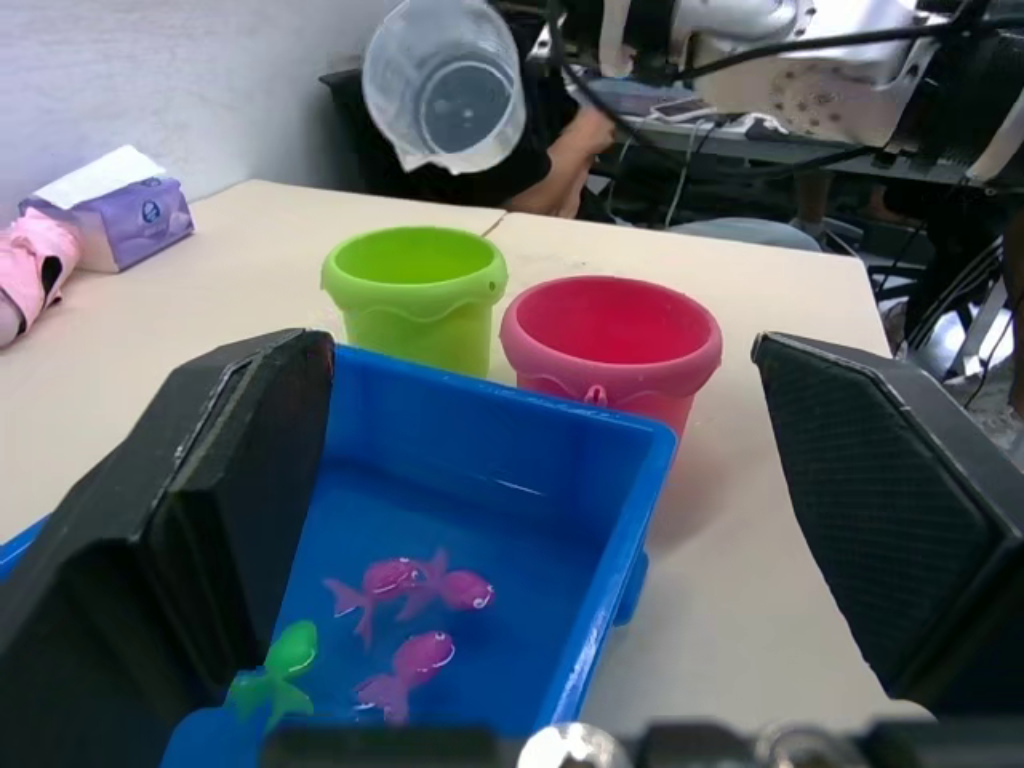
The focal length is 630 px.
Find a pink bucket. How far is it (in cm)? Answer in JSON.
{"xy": [616, 343], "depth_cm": 36.4}
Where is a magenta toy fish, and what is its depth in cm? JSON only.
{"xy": [428, 652], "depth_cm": 23.7}
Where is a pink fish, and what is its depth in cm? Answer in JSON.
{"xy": [389, 580], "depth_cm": 26.8}
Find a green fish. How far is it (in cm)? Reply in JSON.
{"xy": [290, 656], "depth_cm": 22.9}
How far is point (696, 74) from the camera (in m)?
0.29
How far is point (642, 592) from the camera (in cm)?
27.8
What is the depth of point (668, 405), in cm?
29.0
